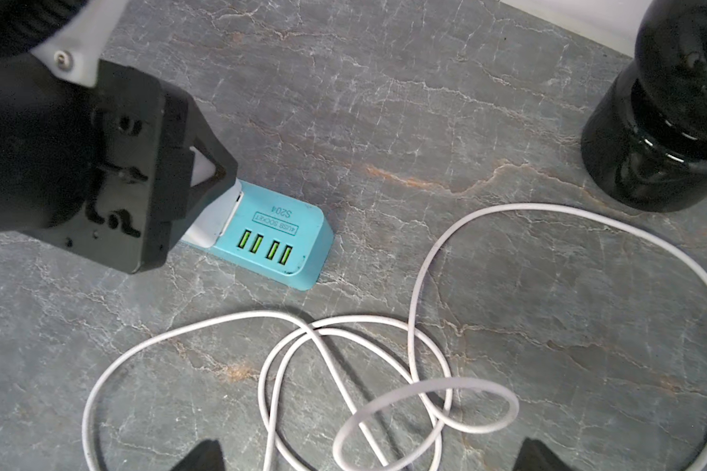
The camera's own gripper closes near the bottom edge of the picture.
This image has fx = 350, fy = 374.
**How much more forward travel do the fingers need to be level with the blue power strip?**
Estimated 5.6in.

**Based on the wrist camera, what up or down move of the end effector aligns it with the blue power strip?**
Around 0.1in up, I think.

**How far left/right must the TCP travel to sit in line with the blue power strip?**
2.3in to the left, roughly.

